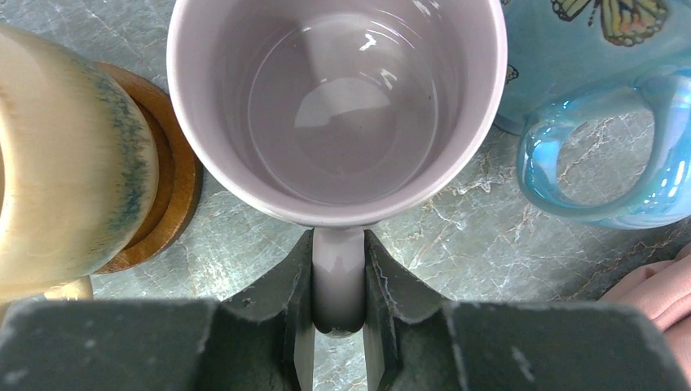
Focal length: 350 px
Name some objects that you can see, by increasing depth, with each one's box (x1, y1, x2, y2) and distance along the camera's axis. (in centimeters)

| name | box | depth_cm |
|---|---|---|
| beige ceramic mug | [0, 24, 158, 310] | 11.1 |
| blue butterfly mug | [495, 0, 691, 229] | 11.2 |
| pink cloth | [601, 244, 691, 384] | 16.5 |
| round wooden coaster | [96, 63, 203, 274] | 18.1 |

